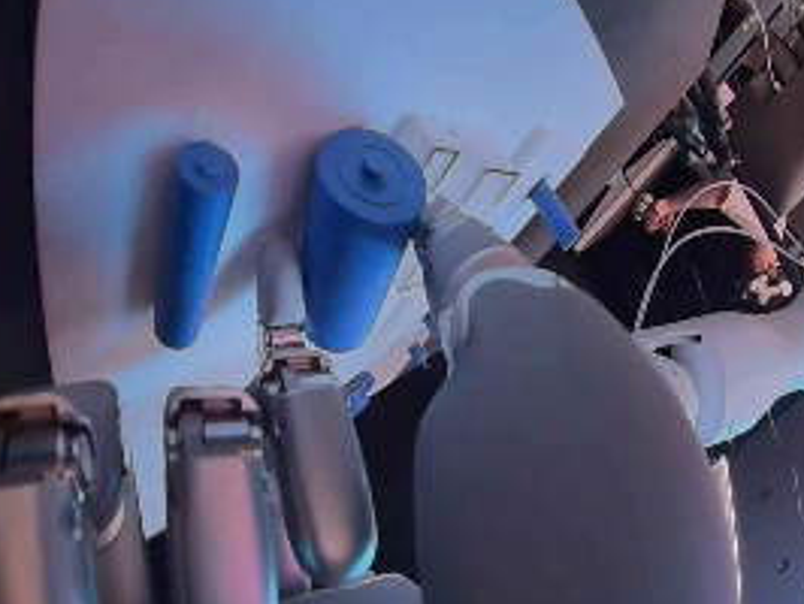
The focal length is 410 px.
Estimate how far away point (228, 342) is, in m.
0.161
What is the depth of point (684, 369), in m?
0.336
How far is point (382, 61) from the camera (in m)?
0.103
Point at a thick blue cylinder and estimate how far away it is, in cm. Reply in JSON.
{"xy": [204, 182], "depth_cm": 7.8}
